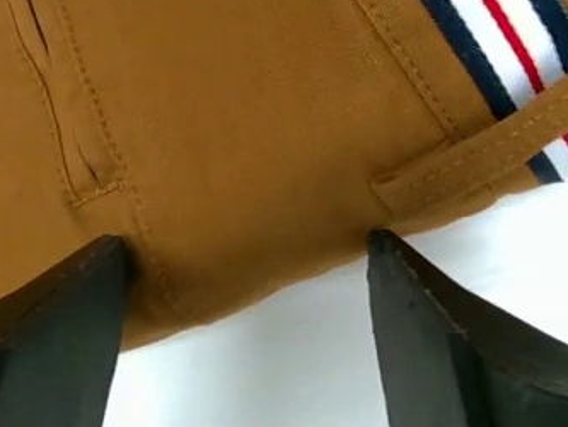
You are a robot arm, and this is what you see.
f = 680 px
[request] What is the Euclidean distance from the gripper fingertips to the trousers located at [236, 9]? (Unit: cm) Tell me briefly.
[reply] Distance is 5.1 cm.
